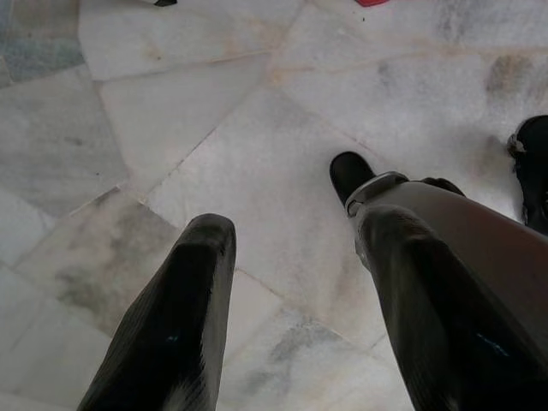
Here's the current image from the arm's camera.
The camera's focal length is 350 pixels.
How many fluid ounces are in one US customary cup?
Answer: 8 fluid ounces
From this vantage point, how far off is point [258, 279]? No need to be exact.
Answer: 0.68 meters.
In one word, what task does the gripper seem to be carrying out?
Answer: Grasping
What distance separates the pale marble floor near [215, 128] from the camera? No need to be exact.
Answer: 0.64 meters.
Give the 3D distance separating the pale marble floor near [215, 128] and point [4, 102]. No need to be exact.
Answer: 0.44 meters.
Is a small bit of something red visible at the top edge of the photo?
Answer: Yes, a small bit of something red shows at the top edge.
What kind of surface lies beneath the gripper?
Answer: It is a floor of pale, irregularly shaped marble pieces.
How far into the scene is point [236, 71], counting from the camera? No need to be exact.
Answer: 0.62 meters.
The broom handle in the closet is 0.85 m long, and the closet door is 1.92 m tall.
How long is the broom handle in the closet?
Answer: The broom handle is 0.85 m long.
